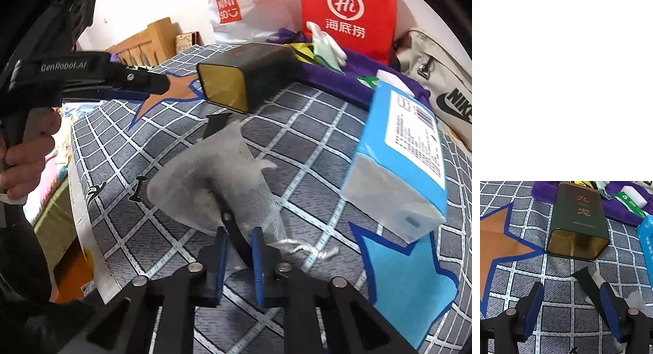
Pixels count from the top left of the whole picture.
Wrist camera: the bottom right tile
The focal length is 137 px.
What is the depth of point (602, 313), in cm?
17.9
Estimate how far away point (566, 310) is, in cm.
16.7
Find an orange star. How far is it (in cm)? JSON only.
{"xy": [485, 238], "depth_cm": 18.2}
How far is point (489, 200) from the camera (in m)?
0.225
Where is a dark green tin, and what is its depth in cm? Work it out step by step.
Position in the image: (578, 220)
Opposite edges: (551, 217), (607, 226)
Size in the image = √((607 - 551)² + (226 - 217)²) = 57 px
Physical size ≈ 7.8 cm
Depth = focal length · physical size / size in the image = 137 · 7.8 / 57 = 18.7 cm
